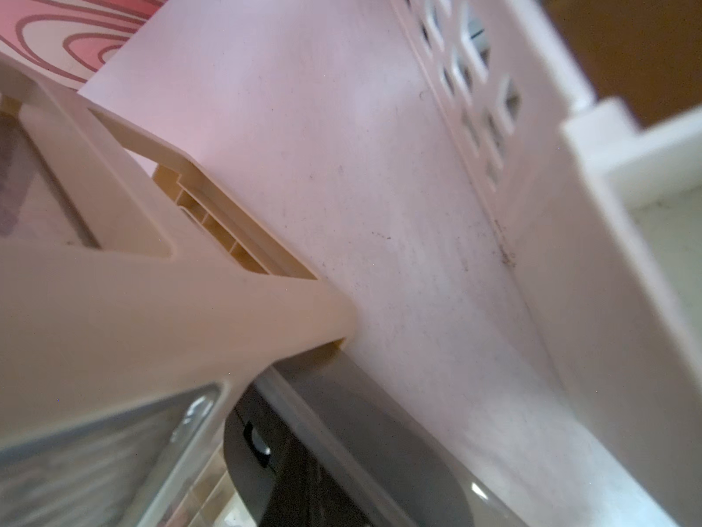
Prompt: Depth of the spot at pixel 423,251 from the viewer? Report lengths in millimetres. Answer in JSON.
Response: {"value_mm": 141}

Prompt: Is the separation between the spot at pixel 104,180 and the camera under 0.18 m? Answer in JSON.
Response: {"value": true}

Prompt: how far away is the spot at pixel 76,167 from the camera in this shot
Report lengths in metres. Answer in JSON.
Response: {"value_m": 0.087}

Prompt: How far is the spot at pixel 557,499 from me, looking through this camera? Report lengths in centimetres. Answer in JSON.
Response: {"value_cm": 11.8}

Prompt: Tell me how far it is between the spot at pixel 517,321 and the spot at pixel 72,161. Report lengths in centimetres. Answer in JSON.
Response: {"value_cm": 17.1}

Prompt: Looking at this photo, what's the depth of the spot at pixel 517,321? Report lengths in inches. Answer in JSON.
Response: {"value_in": 5.0}

